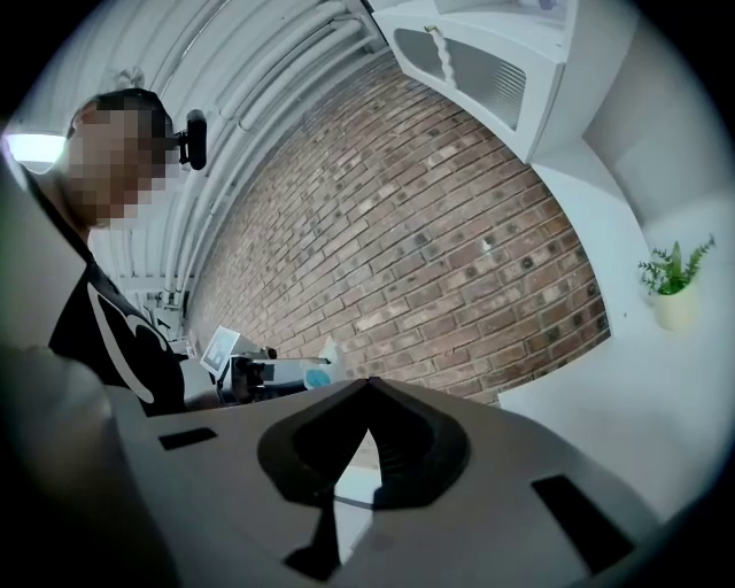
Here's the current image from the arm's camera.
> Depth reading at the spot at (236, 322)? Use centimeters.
121 cm
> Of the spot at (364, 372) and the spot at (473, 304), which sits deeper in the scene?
The spot at (364, 372)
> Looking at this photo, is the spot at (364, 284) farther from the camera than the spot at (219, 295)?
No
